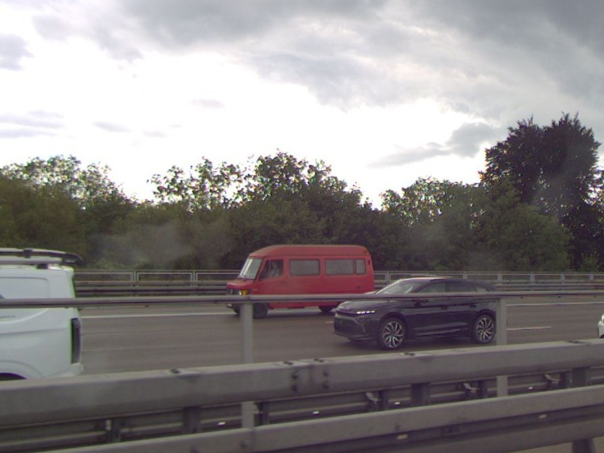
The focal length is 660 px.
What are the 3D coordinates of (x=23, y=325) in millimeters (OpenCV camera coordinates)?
(-3180, 1109, 7985)

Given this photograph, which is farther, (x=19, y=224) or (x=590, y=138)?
(x=590, y=138)

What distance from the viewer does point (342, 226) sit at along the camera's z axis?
46787mm

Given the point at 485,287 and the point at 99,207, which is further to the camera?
the point at 99,207

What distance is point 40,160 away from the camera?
78433 millimetres

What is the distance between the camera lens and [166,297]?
4613mm

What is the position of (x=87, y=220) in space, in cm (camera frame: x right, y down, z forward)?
(-1606, -35, 5240)

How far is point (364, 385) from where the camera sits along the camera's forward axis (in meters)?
3.59

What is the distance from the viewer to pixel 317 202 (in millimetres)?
53104

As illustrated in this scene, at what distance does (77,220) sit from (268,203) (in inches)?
568

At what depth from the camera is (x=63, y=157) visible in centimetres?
7346

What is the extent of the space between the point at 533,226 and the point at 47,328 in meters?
47.0

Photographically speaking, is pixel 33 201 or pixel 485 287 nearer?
pixel 485 287

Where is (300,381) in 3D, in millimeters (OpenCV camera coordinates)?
(-2, 760, 3370)

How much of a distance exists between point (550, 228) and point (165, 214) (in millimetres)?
28999

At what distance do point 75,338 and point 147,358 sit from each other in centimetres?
506

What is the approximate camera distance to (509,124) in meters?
77.4

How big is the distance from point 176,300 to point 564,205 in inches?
2799

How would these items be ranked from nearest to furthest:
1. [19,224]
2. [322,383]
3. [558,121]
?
[322,383]
[19,224]
[558,121]

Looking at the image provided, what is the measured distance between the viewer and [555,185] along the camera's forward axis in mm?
69053

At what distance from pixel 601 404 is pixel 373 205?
4502 cm

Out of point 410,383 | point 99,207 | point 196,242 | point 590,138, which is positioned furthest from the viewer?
point 590,138

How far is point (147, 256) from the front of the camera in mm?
42173
